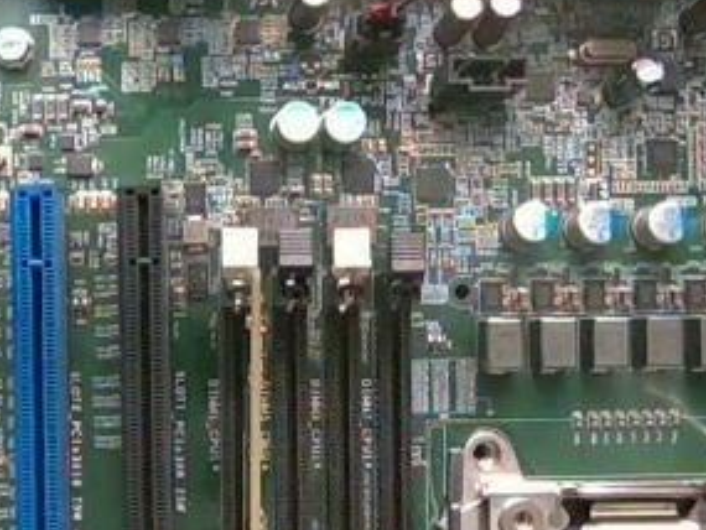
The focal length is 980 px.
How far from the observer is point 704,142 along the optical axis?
0.212 meters

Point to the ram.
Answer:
(256, 508)

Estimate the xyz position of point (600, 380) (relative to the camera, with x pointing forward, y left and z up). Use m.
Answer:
(0.204, -0.049, -0.024)

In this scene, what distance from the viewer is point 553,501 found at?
19.6 centimetres

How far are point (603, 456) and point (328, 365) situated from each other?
0.192 ft

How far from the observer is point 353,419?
19.3 centimetres

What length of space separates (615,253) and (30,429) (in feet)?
0.396

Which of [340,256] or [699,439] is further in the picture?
[699,439]

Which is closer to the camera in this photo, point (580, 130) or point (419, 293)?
point (419, 293)

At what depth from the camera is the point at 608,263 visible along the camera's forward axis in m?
0.206

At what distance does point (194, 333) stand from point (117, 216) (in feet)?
0.090

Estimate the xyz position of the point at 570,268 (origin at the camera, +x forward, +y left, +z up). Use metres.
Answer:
(0.205, -0.043, -0.001)

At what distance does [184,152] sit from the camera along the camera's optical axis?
0.641 feet

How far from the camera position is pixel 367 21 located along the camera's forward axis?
185 millimetres

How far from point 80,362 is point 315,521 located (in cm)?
5.6

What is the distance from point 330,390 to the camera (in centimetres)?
19.3

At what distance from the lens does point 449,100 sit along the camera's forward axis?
0.202 meters
